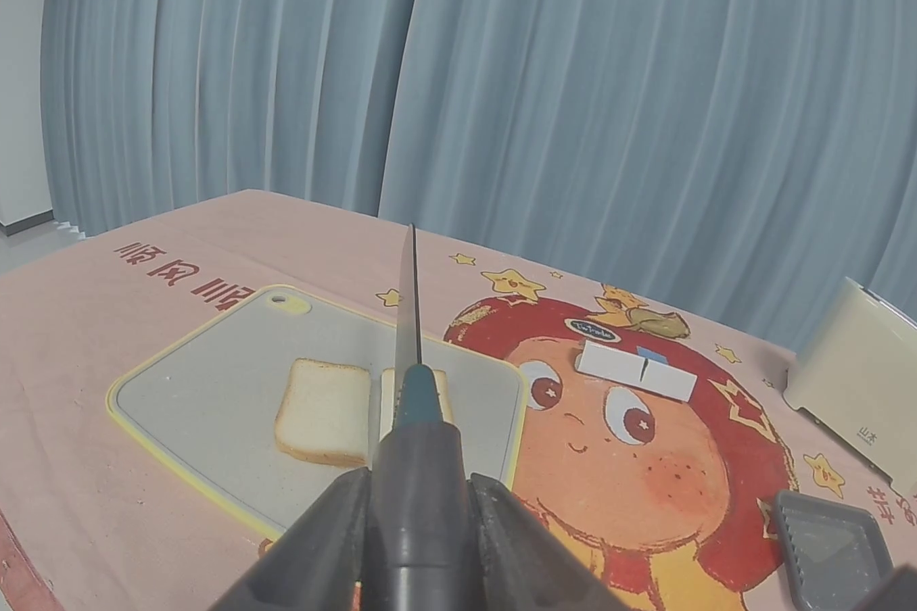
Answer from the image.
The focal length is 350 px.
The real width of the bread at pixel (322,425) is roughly 5 cm.
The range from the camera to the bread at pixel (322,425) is 19 cm.
